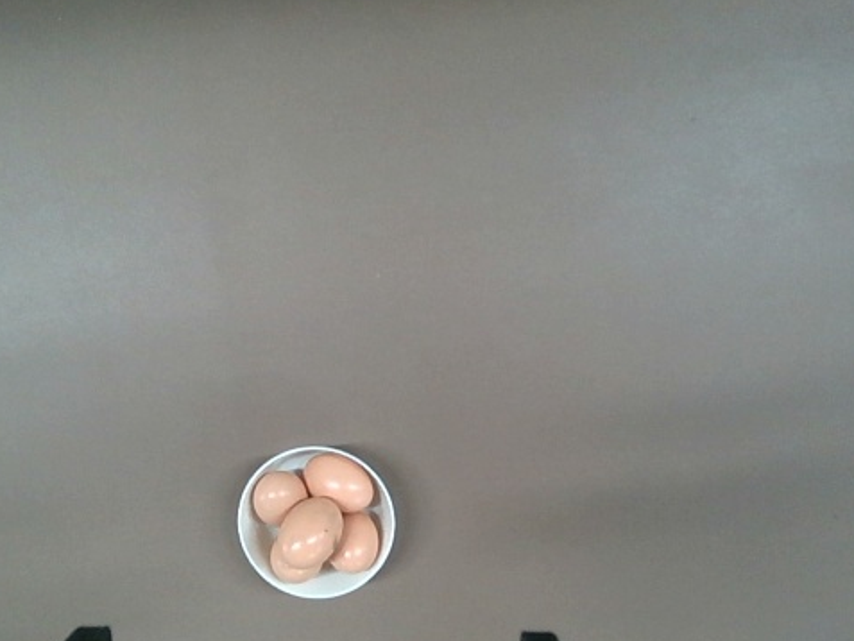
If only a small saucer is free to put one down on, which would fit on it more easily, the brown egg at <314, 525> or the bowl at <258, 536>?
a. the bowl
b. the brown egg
b

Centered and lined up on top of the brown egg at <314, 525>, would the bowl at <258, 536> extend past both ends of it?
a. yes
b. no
a

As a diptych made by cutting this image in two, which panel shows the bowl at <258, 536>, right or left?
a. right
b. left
b

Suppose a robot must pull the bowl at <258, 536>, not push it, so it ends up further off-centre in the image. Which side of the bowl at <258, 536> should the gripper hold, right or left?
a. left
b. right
a

